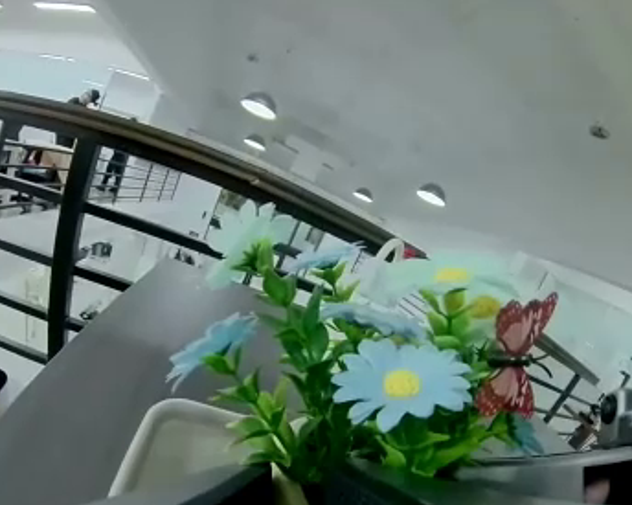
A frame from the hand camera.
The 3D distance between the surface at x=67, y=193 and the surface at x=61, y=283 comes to 24 cm.
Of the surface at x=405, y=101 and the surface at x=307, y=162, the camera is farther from the surface at x=307, y=162.
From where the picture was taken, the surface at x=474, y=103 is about 332 cm away.
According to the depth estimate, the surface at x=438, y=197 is 456 cm from the camera.
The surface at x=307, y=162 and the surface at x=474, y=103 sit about 380 cm from each other.
